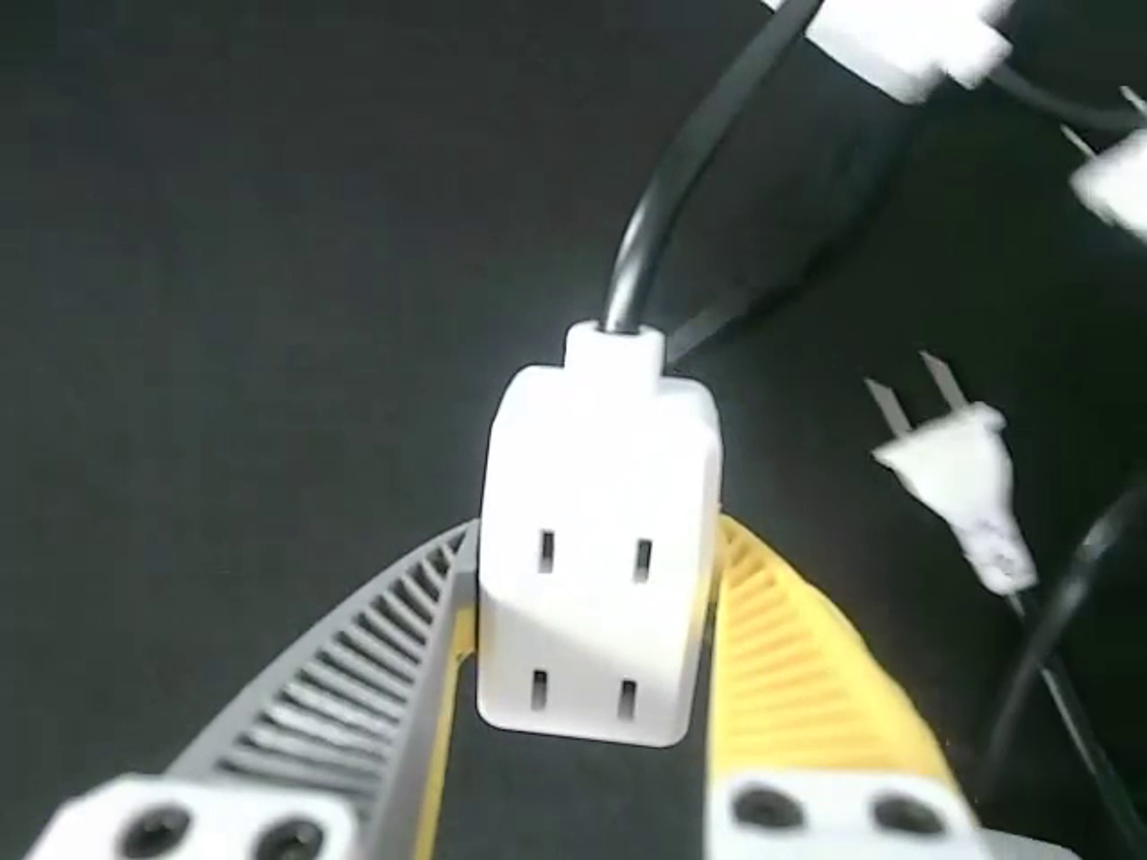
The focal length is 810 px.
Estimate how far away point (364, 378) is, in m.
0.23
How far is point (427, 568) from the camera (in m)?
0.11
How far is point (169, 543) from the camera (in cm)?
24.9
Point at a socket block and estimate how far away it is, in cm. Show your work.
Pixel: (595, 473)
Edge pixels: (482, 518), (713, 545)
Size in the image = √((713 − 482)² + (545 − 518)²) = 233 px
Actual size ≈ 3.1 cm
Distance from the camera = focal length × actual size / size in the image = 810 × 3.1 / 233 = 10.8 cm
